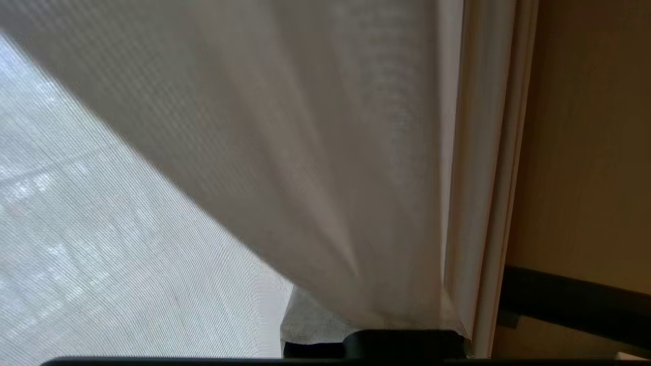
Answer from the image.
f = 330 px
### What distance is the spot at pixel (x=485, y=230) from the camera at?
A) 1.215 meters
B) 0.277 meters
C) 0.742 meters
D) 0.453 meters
B) 0.277 meters

